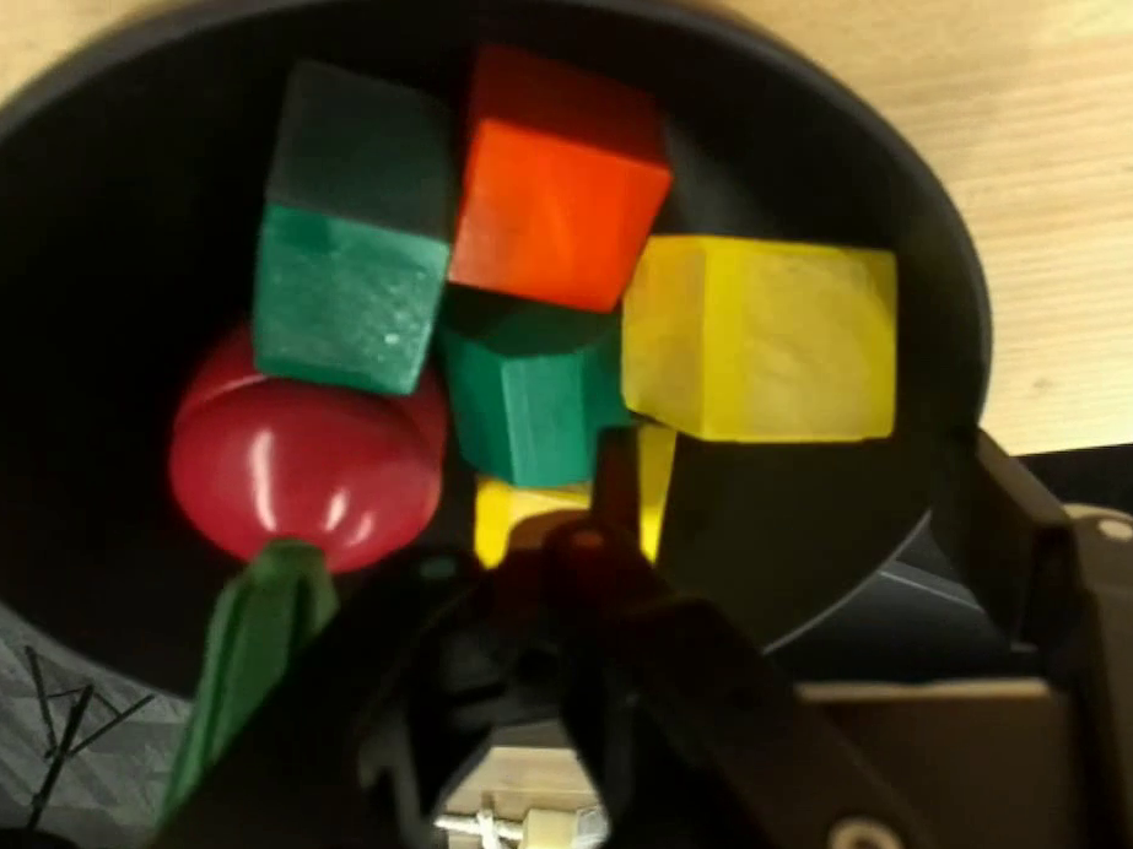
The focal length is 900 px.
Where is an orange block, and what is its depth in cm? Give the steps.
Pixel: (565, 167)
Endpoints: (466, 162), (661, 203)
Size in pixels = √((661 − 466)² + (203 − 162)²) = 199 px
True size ≈ 3.3 cm
Distance = focal length × true size ÷ size in pixels = 900 × 3.3 ÷ 199 = 14.9 cm
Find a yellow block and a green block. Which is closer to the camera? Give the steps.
Yellow block: pixel (756, 317), depth ≈ 15.4 cm
Green block: pixel (533, 353), depth ≈ 17.5 cm
Compare the depths: 15.4 < 17.5
Closer to the camera: yellow block
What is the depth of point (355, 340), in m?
0.161
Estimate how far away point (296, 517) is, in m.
0.168
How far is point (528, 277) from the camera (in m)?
0.167
